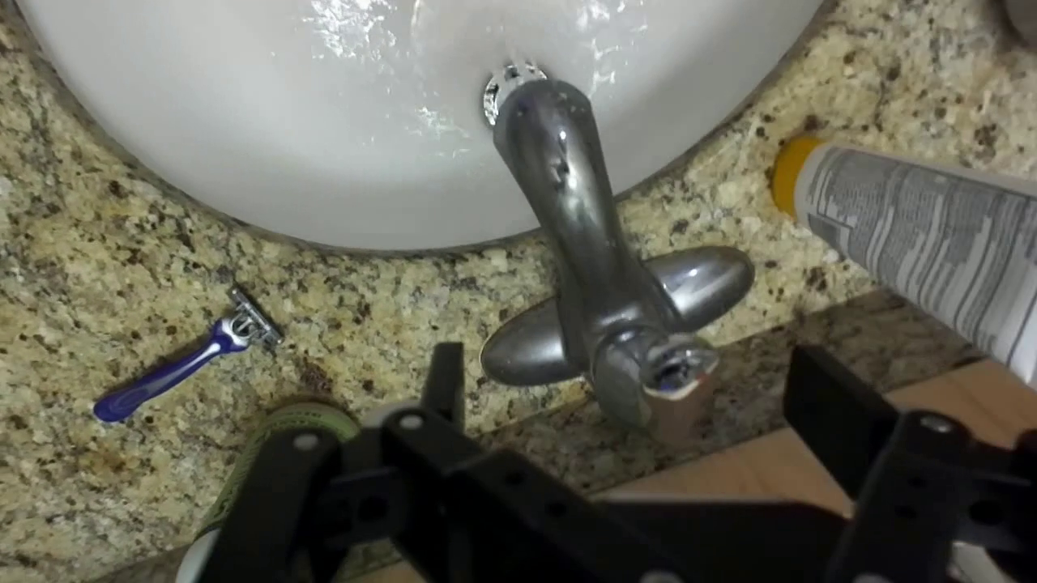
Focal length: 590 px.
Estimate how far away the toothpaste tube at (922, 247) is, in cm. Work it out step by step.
True span ≈ 4.8 cm
Endpoints: (894, 289), (975, 172)
Span in the image = √((975 − 894)² + (289 − 172)²) = 142 px
Depth = focal length × true span / span in the image = 590 × 4.8 / 142 = 19.9 cm
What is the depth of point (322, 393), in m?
0.343
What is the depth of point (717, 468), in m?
0.281
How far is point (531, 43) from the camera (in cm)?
28.9
